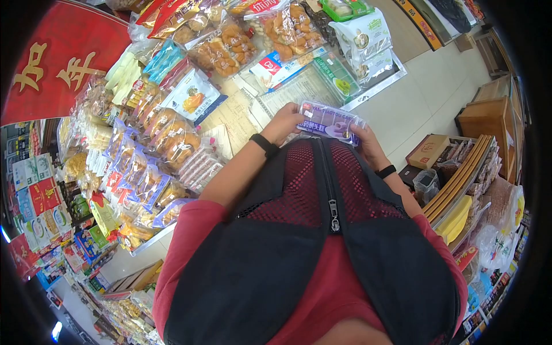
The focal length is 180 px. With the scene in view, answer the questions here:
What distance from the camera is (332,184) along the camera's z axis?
0.22m

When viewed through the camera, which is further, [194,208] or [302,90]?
[302,90]

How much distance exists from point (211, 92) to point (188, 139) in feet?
0.56

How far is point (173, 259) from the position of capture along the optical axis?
197 mm

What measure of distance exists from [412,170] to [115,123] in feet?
6.12

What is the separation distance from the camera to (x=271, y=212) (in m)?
0.21

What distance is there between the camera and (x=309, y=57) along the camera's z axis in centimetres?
44.5

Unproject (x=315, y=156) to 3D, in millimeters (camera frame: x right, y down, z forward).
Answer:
(81, -21, 278)

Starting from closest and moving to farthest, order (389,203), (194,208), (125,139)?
(389,203)
(194,208)
(125,139)

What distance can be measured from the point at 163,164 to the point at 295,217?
0.54 meters

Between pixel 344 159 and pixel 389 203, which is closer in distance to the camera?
pixel 389 203

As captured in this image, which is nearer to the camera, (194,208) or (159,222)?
(194,208)

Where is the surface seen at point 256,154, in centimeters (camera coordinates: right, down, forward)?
(-2.1, -3.1, 37.5)

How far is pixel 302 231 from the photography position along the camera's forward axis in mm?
184

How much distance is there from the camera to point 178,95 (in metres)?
0.45

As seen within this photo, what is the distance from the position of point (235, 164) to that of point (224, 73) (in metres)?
0.34

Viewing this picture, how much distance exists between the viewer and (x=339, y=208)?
193 millimetres

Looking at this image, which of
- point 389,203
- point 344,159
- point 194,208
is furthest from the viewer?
point 194,208

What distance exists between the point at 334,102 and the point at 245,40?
34.3 centimetres

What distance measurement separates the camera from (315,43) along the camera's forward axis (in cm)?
39.3

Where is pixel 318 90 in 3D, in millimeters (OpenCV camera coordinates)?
(168, -254, 511)

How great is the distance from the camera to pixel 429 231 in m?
0.21

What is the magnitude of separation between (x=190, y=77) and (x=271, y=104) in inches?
10.57
